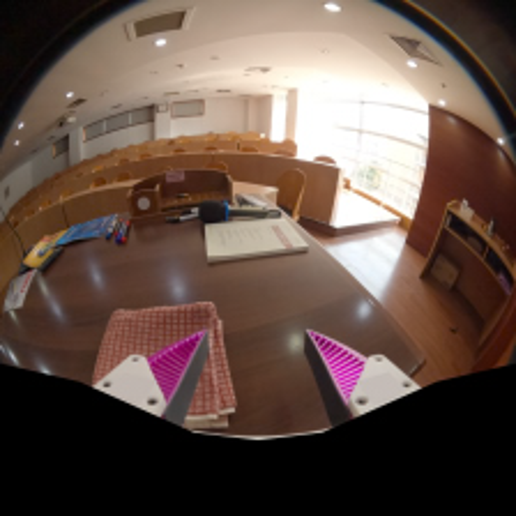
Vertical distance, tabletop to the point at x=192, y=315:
4cm
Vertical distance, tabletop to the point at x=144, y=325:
3cm
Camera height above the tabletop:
27cm
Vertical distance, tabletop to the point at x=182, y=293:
0cm
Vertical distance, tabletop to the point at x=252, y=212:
3cm
